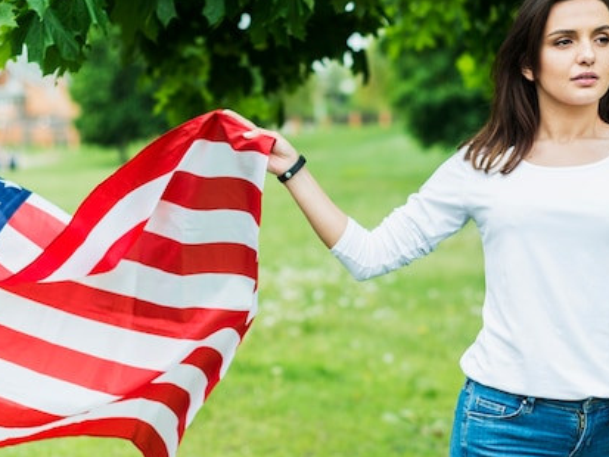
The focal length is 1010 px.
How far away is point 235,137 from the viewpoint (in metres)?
3.47

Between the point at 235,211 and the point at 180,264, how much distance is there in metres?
0.29

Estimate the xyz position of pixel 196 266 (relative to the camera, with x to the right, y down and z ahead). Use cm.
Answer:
(-39, 14, 369)

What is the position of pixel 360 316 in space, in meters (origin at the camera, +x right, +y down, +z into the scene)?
(0.65, 1.02, 11.81)

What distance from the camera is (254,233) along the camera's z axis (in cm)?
363

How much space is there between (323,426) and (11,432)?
4.12 meters

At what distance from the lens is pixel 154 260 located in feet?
12.1

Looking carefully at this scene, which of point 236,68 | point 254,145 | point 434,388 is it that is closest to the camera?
point 254,145

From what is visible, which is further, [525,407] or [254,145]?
[254,145]

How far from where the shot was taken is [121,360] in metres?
3.70

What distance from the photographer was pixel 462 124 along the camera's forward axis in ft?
109

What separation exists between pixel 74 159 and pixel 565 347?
57.1 m

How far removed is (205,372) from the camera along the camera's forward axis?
375 centimetres

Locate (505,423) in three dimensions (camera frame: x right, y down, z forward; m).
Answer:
(0.56, 0.54, 2.82)

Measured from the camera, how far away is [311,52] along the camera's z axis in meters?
4.68

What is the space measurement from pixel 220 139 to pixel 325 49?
1278mm

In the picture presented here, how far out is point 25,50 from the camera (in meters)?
3.30

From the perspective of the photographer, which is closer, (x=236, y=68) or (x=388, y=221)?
(x=388, y=221)

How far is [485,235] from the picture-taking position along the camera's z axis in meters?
2.94

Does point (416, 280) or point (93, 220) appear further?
point (416, 280)

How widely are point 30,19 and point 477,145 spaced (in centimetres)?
146

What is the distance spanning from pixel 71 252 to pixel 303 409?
454 centimetres

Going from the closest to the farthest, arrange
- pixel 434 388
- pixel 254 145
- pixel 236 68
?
pixel 254 145 < pixel 236 68 < pixel 434 388
